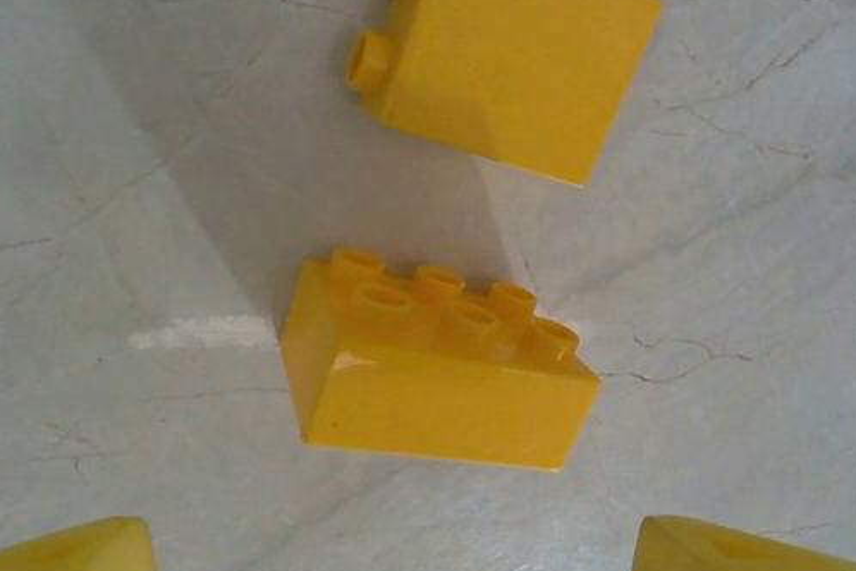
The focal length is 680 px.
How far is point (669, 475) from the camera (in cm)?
17.6
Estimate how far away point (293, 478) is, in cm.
14.5
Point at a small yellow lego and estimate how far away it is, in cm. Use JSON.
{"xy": [507, 54], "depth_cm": 10.2}
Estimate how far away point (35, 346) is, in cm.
11.8
